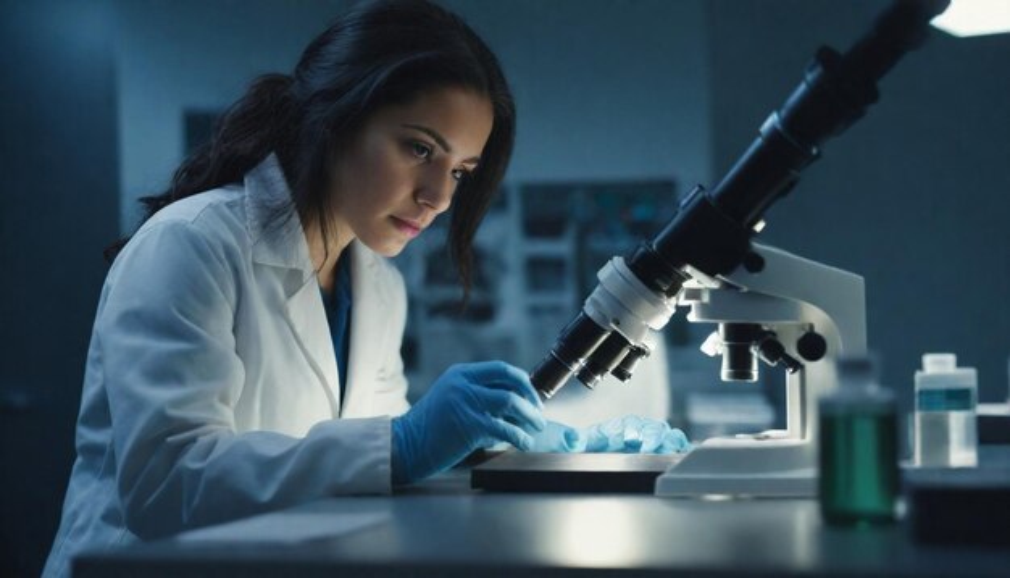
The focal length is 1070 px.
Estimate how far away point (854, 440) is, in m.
0.854
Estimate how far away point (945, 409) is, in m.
1.234
